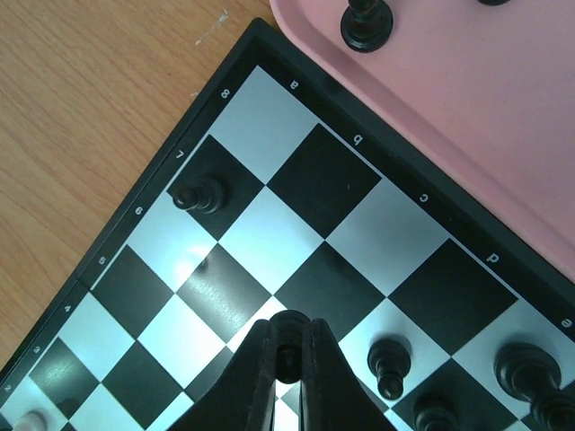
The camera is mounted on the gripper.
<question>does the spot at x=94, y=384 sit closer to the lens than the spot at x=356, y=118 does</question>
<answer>No.</answer>
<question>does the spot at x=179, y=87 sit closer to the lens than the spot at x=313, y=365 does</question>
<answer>No.</answer>
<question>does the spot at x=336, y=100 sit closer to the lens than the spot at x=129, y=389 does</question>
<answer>Yes.</answer>
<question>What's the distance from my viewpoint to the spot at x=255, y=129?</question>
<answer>It's 0.14 metres away.</answer>
